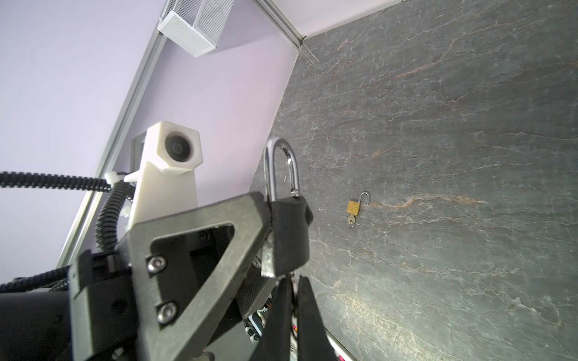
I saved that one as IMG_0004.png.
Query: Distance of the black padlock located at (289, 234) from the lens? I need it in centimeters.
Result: 9 cm
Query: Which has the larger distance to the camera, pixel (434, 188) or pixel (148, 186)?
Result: pixel (434, 188)
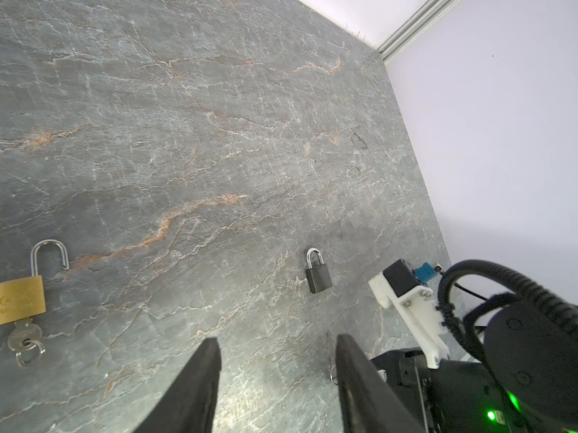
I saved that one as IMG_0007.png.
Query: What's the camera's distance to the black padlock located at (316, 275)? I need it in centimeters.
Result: 31 cm
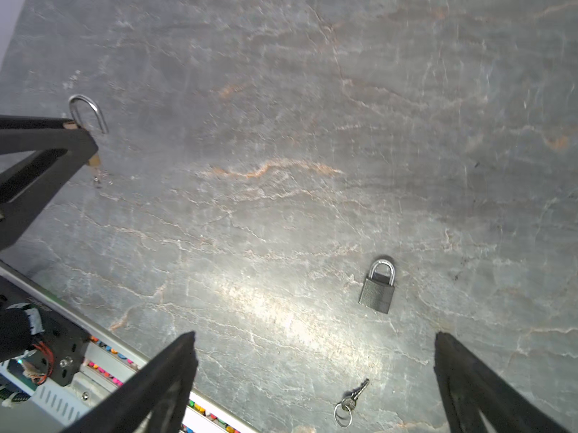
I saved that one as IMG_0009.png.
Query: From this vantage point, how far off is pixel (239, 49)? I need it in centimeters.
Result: 32 cm
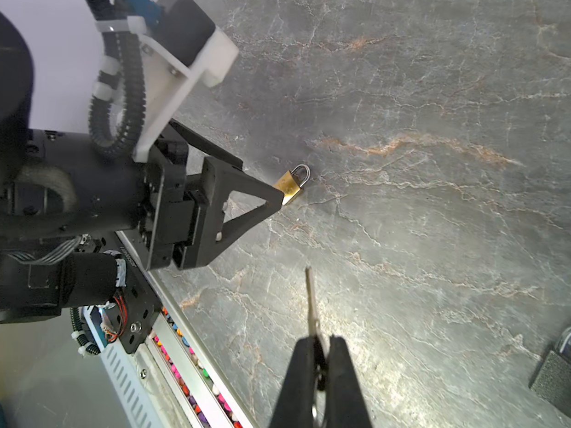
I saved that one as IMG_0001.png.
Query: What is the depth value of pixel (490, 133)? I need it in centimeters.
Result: 22 cm
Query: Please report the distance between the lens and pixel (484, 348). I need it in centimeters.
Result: 21 cm
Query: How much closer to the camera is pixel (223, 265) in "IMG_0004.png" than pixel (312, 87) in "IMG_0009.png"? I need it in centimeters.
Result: 21 cm
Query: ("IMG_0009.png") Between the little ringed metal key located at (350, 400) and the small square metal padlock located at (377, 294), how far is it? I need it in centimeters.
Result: 12 cm
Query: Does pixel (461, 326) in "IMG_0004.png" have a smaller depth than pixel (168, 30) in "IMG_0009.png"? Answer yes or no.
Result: yes
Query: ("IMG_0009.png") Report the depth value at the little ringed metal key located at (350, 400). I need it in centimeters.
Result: 27 cm
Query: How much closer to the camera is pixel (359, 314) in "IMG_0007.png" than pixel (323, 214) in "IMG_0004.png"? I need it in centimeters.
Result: 13 cm
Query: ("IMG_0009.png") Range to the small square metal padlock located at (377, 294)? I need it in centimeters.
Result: 25 cm
